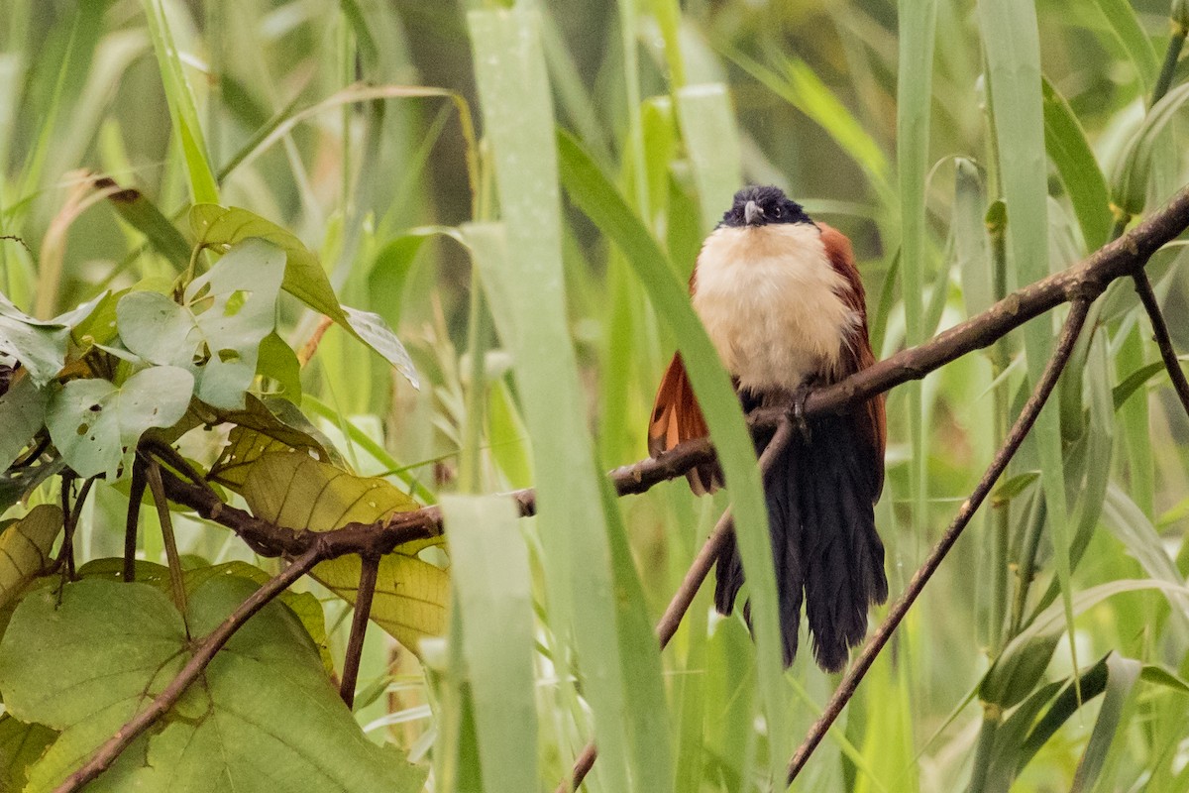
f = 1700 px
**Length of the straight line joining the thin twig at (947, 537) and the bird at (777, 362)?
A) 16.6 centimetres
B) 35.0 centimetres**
B)

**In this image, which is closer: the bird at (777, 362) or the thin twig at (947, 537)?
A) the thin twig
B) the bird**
A)

